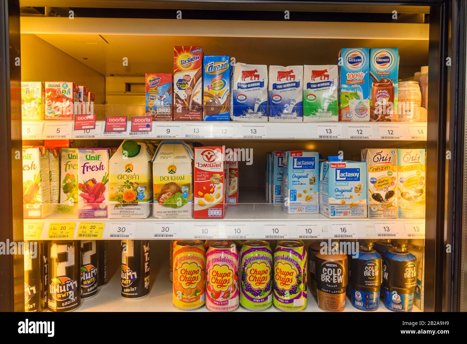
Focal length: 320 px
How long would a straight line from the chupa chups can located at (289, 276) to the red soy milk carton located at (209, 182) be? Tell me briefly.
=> Looks like 0.226 meters.
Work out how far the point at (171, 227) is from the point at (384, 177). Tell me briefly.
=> Approximately 0.405 meters.
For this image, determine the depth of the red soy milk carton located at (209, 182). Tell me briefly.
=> Estimated at 0.588 meters.
